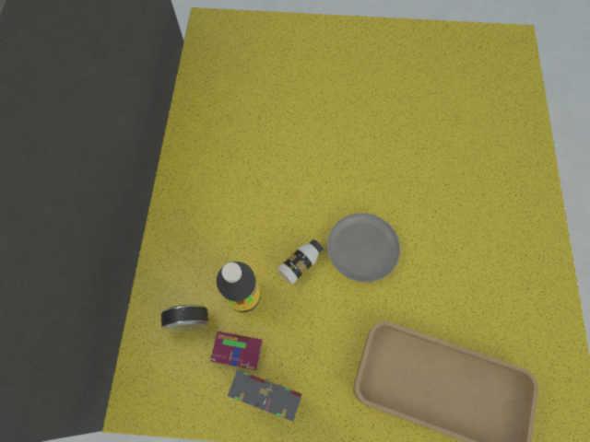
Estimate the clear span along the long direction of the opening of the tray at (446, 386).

29 cm

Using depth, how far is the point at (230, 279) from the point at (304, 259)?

20 cm

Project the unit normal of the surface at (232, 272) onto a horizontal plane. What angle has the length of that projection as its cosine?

90 degrees

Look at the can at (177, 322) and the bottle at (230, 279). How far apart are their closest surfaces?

4 cm

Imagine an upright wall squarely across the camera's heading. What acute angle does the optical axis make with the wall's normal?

68 degrees

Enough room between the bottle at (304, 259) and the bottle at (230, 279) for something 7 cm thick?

No

